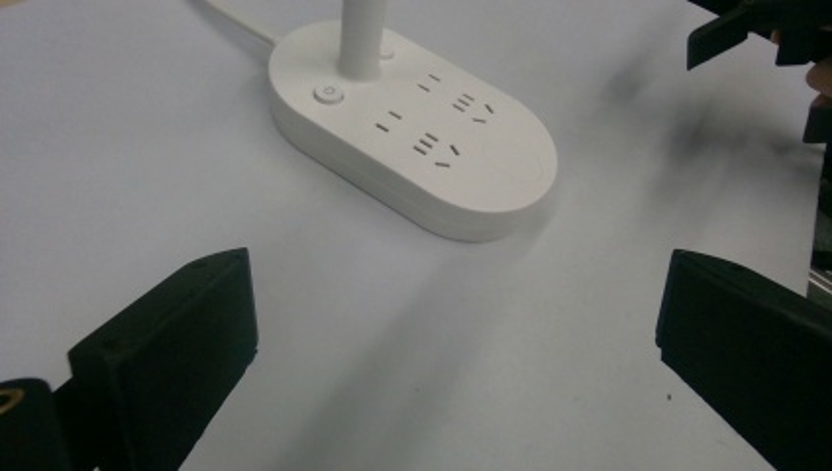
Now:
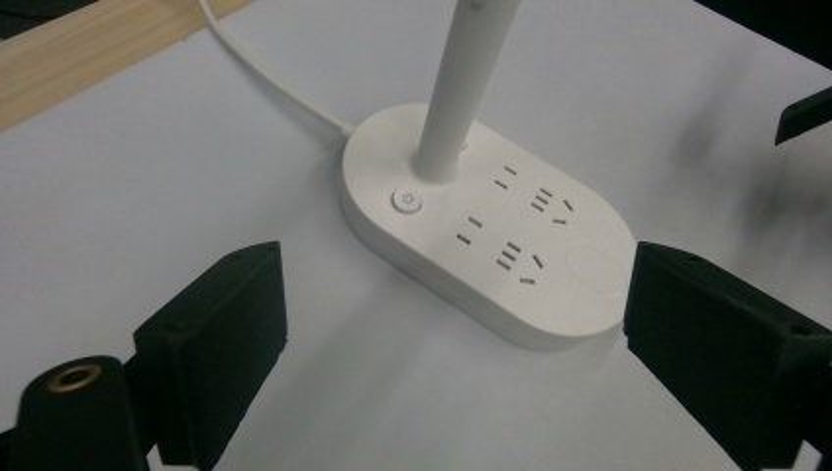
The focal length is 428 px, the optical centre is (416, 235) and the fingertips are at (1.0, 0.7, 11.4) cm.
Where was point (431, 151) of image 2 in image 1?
[350, 48]
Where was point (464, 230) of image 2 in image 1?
[383, 121]
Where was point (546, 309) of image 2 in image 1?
[460, 188]
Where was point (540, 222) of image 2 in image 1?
[460, 120]
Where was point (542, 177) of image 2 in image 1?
[465, 85]
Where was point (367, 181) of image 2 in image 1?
[291, 75]
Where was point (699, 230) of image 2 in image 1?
[626, 155]
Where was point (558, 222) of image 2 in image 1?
[478, 121]
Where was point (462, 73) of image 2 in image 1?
out of view
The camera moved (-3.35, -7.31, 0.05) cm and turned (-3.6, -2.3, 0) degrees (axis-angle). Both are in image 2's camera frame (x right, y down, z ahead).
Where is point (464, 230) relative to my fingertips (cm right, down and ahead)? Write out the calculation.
Match in image 1: (383, 121)
Lens distortion: small
Without the rotation = (383, 121) rotated by (3.6, 2.3, 0) degrees = (400, 92)
Disparity in y = 92 - 230 = -138 px
Pixels from centre = 92 - 235 = -143 px
Depth = (focal length * move down - pixels from centre * move ahead) / disparity = (428 * (-7.31) - (-143) * 0.05) / (-138) = (-3128.68 - (-7.15)) / (-138) = -3121.53 / (-138) = 22.6 cm
Right of the camera = (x - centre x) * depth / focal length = (464 - 416) * 22.6 / 428 = 2.5 cm
Down from the camera = (y - centre y) * depth / focal length = (230 - 235) * 22.6 / 428 = -0.3 cm
From the fingertips = (right, down, depth) - fingertips = (2.5, -0.3, 22.6) - (1.0, 0.7, 11.4) = (1.5, -1.0, 11.2) cm
Would closing now pinch that exact spot? no
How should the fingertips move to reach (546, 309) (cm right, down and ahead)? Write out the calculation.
Match in image 1: (460, 188)
Lens distortion: small
Without the rotation = (460, 188) rotated by (3.6, 2.3, 0) degrees = (478, 160)
Disparity in y = 160 - 309 = -149 px
Pixels from centre = 160 - 235 = -75 px
Depth = (focal length * move down - pixels from centre * move ahead) / disparity = (428 * (-7.31) - (-75) * 0.05) / (-149) = (-3128.68 - (-3.75)) / (-149) = -3124.93 / (-149) = 21.0 cm
Right of the camera = (x - centre x) * depth / focal length = (546 - 416) * 21.0 / 428 = 6.4 cm
Down from the camera = (y - centre y) * depth / focal length = (309 - 235) * 21.0 / 428 = 3.6 cm
From the fingertips = (right, down, depth) - fingertips = (6.4, 3.6, 21.0) - (1.0, 0.7, 11.4) = (5.4, 2.9, 9.6) cm
Would closing now pinch that exact spot? no
